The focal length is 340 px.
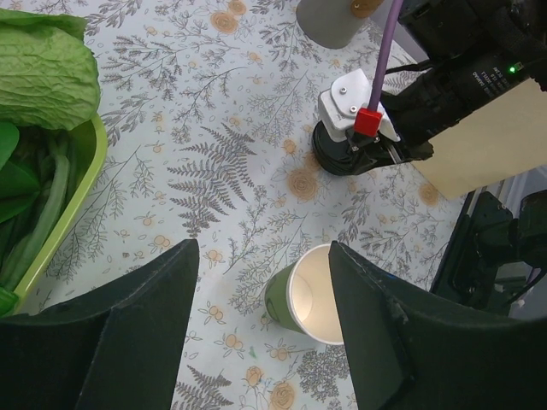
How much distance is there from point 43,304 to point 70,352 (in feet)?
1.038

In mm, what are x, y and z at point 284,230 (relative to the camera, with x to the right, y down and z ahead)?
(22, 28, 419)

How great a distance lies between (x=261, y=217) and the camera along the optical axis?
413mm

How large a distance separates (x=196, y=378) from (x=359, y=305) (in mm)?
289

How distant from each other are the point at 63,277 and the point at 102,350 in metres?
0.307

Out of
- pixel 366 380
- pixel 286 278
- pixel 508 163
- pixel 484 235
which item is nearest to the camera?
pixel 366 380

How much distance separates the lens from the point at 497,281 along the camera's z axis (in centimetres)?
52.0

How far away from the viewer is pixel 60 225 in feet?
0.857

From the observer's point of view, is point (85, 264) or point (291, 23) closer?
point (85, 264)

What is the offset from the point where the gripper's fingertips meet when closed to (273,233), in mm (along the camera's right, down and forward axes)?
(9, 13, 263)

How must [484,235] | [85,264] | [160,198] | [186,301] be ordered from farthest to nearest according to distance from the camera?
[484,235] > [160,198] > [85,264] > [186,301]

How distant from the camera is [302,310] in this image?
390 mm

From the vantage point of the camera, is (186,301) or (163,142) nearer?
(186,301)

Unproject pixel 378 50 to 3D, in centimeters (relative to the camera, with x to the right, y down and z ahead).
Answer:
(19.7, -27.8, 58.7)

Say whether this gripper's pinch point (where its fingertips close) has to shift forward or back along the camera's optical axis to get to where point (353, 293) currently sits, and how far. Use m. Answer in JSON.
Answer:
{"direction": "back", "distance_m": 0.038}

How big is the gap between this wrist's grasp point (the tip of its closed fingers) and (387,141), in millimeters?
219

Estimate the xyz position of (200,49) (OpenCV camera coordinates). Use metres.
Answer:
(-0.091, -0.216, 0.456)

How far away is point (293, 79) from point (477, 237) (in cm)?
37.4

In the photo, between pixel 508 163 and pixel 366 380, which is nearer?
pixel 366 380

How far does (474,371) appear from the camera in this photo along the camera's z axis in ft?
0.171

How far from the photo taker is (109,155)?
371 millimetres

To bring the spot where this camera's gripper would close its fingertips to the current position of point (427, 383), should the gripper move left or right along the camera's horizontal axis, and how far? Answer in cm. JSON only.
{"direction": "right", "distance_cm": 3.2}

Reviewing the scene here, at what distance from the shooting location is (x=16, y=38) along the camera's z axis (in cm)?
23.1

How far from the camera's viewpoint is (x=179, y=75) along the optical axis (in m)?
0.432

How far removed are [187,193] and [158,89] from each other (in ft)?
0.461

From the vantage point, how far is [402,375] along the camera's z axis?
71 millimetres

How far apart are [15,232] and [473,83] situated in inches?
16.40
